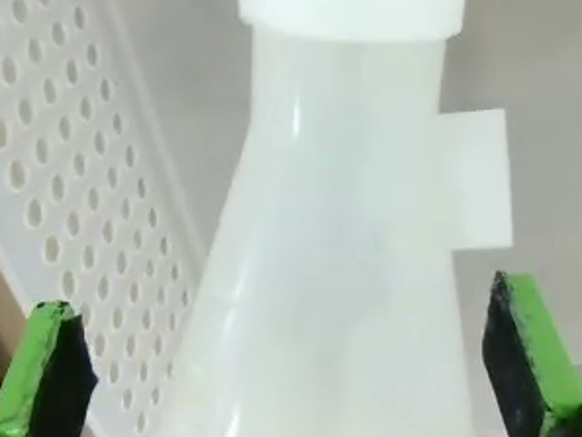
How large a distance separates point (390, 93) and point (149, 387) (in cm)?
13.6

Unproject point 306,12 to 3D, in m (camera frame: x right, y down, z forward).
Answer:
(0.003, -0.042, 0.141)

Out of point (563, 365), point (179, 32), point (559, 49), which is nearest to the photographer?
point (563, 365)

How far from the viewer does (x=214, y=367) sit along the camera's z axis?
184 mm

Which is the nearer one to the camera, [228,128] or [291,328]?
[291,328]

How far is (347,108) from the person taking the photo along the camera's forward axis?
151 millimetres

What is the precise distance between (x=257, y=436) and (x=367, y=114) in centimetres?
9.2

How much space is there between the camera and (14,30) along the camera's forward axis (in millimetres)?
170

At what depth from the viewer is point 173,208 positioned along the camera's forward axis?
24.3 centimetres

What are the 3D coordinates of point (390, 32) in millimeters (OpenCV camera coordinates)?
(21, -38, 141)

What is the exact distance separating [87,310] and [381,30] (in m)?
0.120

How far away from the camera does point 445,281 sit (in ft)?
0.598

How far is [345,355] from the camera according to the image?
0.581 feet

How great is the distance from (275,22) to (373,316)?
74mm

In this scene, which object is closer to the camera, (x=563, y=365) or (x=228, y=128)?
(x=563, y=365)

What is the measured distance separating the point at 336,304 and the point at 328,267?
0.011 meters

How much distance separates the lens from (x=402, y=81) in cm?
15.0

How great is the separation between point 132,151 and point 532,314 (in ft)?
0.467

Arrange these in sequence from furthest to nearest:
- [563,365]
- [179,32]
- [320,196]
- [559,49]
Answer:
[179,32] → [559,49] → [320,196] → [563,365]

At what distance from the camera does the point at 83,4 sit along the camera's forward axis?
196mm

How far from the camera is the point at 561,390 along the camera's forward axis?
0.104 metres

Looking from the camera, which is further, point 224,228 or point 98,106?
point 98,106

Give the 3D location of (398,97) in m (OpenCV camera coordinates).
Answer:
(0.023, -0.026, 0.152)
